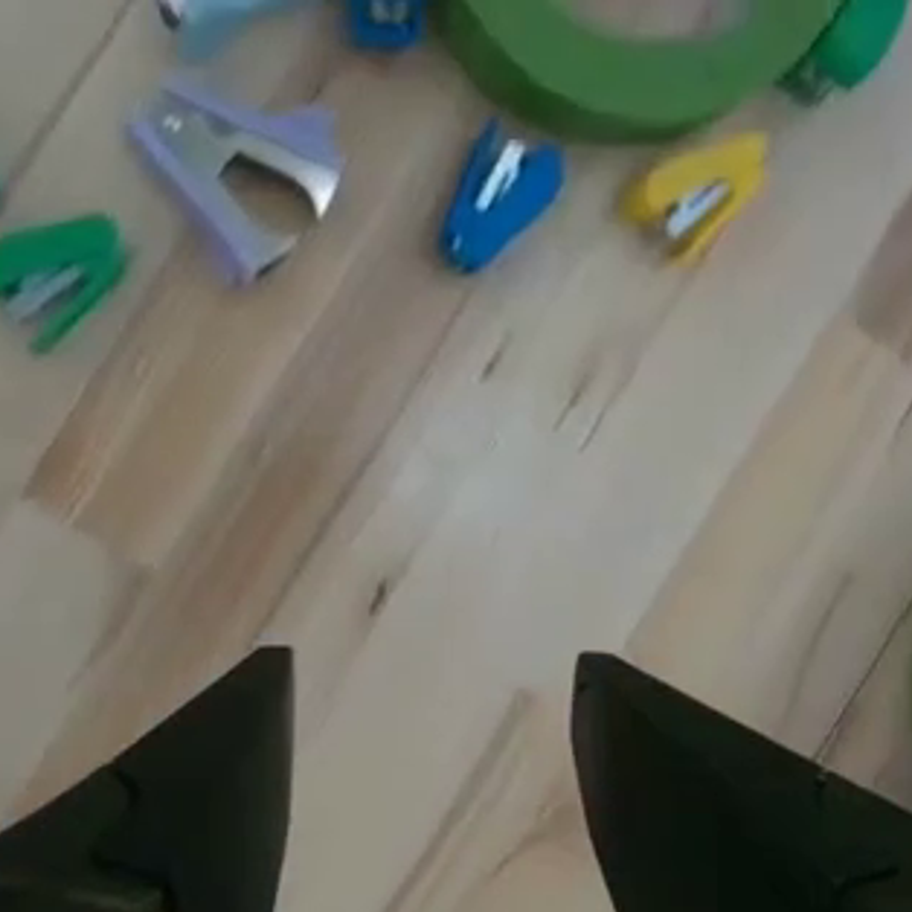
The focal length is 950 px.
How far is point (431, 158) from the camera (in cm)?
26.8
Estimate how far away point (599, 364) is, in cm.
28.0
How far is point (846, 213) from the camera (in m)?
0.285
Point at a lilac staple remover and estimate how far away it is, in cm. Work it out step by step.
Position in the image: (201, 132)
Edge pixels: (180, 201), (316, 108)
Size in pixels = sqrt((316 - 180)^2 + (201 - 108)^2) = 165 px
True size: about 4.3 cm
Distance = focal length * true size / size in pixels = 950 * 4.3 / 165 = 24.8 cm
